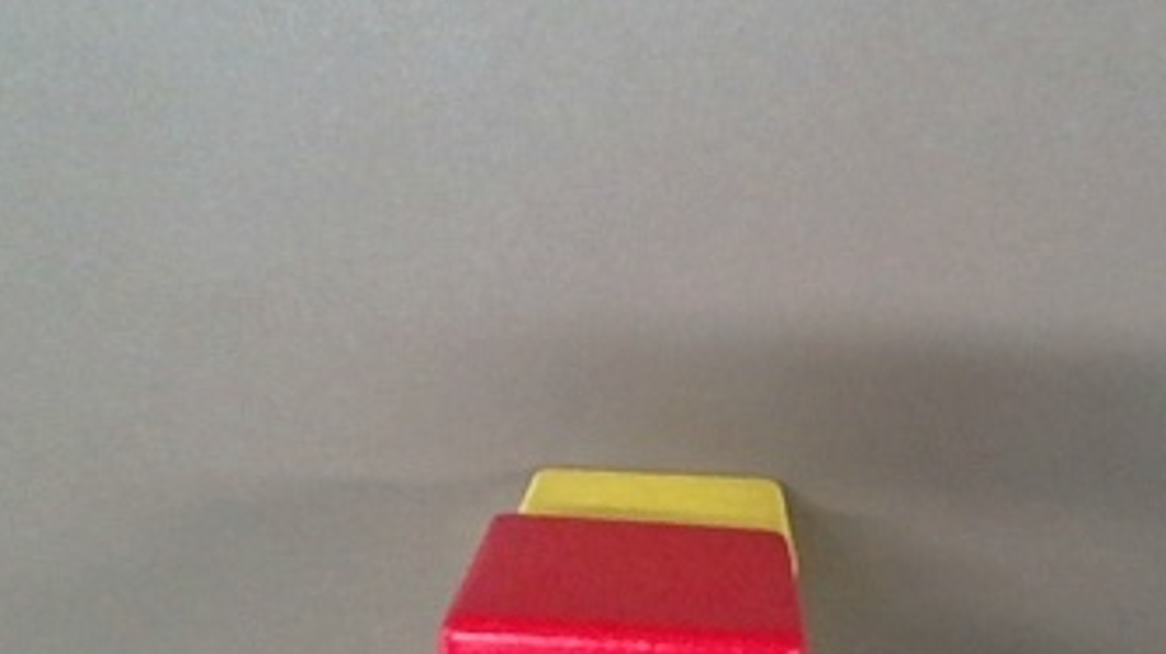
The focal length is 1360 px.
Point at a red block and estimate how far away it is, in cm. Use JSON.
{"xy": [572, 603], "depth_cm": 18.1}
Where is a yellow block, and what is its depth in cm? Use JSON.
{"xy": [681, 494], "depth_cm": 25.9}
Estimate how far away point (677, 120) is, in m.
0.25
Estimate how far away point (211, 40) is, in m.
0.25
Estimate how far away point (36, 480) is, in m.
0.27
